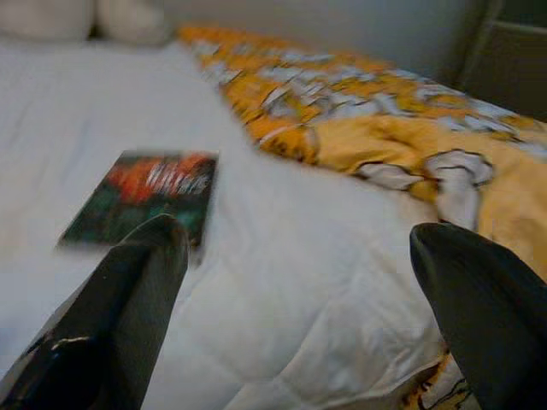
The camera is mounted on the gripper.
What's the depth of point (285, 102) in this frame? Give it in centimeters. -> Point (285, 102) sits about 72.9 cm away.
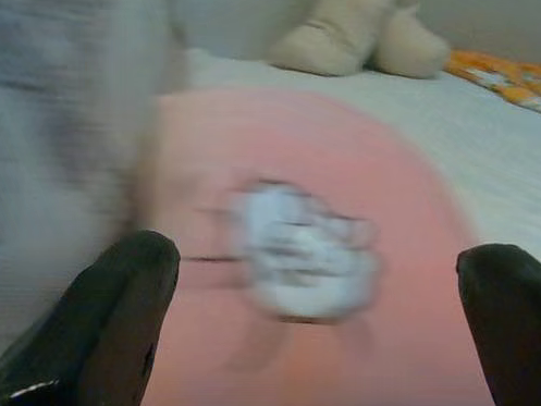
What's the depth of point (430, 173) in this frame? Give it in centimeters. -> Point (430, 173) sits about 34.9 cm away.
